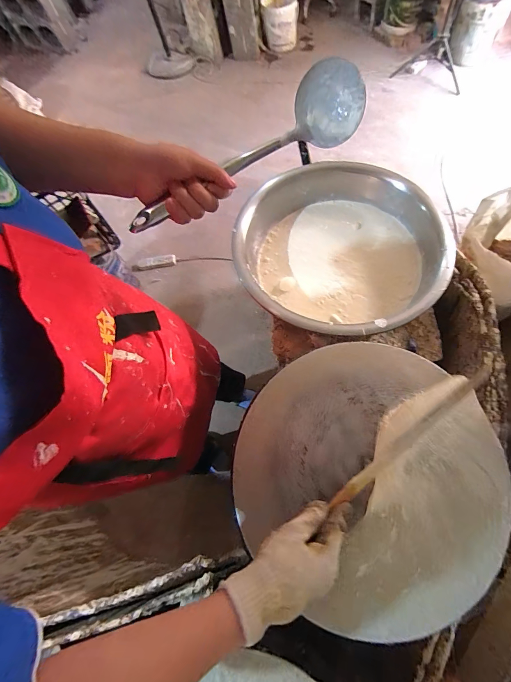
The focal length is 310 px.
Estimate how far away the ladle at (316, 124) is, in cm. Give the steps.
Endpoints: (135, 233), (343, 59)
Physical size ≈ 34.3 cm
Apparent size = √((343 - 135)² + (233 - 59)²) = 271 px
Depth = focal length · physical size / apparent size = 310 · 34.3 / 271 = 39.2 cm
